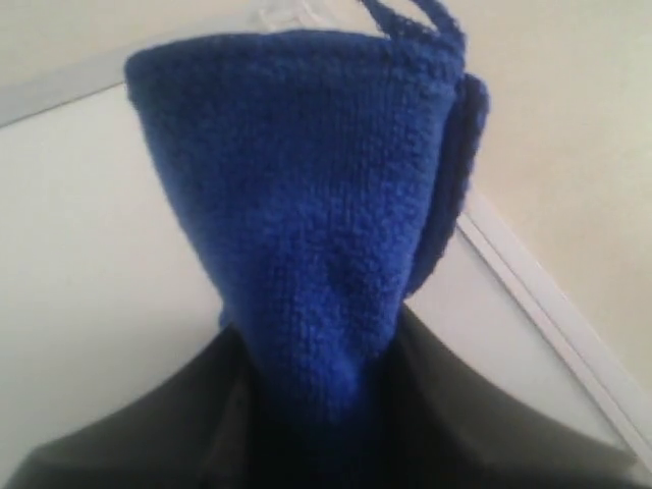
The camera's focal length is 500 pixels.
distance camera the cloth located at [317, 204]
a. 3.8 centimetres b. 8.1 centimetres
b. 8.1 centimetres
Who's farther from the camera here, point [88, 330] or point [545, 57]?
a. point [88, 330] b. point [545, 57]
b. point [545, 57]
How far away does point [297, 95] sit from the point where this was shot?
a. 4.0 centimetres b. 7.6 centimetres c. 14.7 centimetres d. 2.1 centimetres
b. 7.6 centimetres
Less than 30 centimetres between the lens and point [39, 305]?
a. Yes b. No
a. Yes
Give me the depth of point [194, 213].
a. 8.3 centimetres b. 4.0 centimetres
a. 8.3 centimetres
Which lies at the greater depth: point [215, 107] or point [511, 276]?
a. point [511, 276] b. point [215, 107]
a. point [511, 276]
